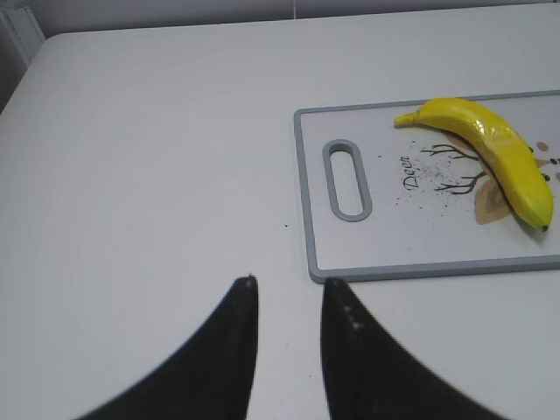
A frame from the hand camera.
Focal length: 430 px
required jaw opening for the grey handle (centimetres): 3.9
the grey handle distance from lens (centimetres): 46.5
